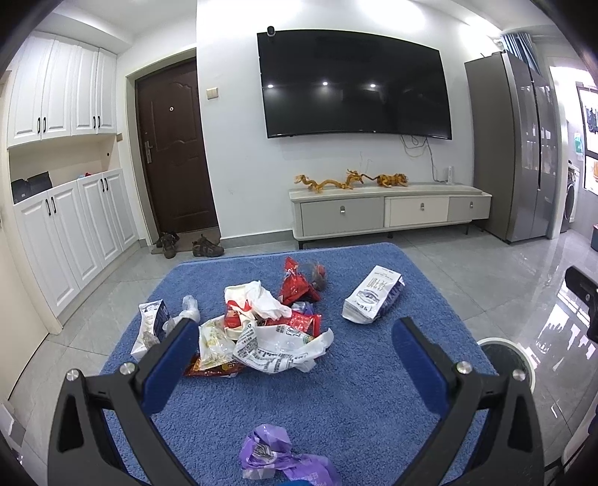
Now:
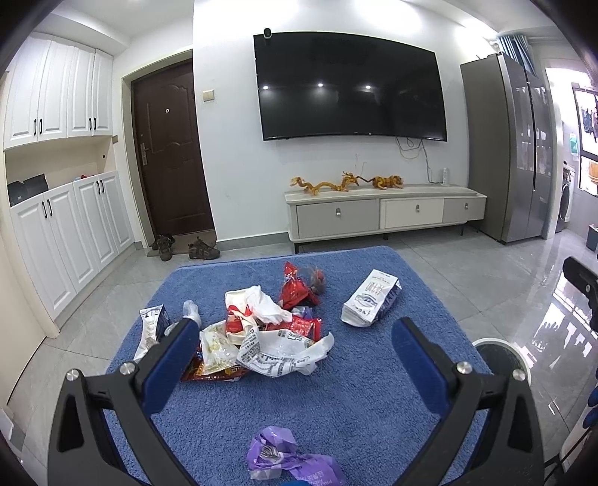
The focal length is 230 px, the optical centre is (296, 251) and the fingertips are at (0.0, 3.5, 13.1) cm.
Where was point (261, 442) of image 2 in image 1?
[255, 441]
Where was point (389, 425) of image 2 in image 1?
[389, 426]
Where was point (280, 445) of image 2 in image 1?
[274, 444]
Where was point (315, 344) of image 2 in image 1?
[313, 340]
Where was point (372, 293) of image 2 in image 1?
[374, 289]
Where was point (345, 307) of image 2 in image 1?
[346, 303]
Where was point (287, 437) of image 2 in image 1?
[281, 436]
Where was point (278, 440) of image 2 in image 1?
[272, 439]
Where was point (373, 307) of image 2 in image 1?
[375, 303]
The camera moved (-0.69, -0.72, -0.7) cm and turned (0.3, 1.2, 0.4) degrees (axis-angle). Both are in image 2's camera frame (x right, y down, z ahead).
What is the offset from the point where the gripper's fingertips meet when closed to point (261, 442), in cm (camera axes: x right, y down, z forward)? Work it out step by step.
Match in image 1: (255, 441)
Lens distortion: too large to triangulate
Estimated depth ~ 15.5 cm
Right of the camera ~ -3.1 cm
Down from the camera ~ 17.6 cm
From the fingertips = (right, down, depth) - fingertips = (-3.1, 17.6, 15.5) - (0.0, 3.5, 13.1) = (-3.1, 14.1, 2.4) cm
Would closing now pinch that exact spot? no
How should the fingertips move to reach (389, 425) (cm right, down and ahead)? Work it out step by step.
Match in image 1: (389, 426)
Lens distortion: too large to triangulate
Estimated depth ~ 18.6 cm
Right of the camera ~ 10.5 cm
Down from the camera ~ 19.5 cm
From the fingertips = (right, down, depth) - fingertips = (10.5, 19.5, 18.6) - (0.0, 3.5, 13.1) = (10.5, 16.0, 5.5) cm
Would closing now pinch that exact spot? no
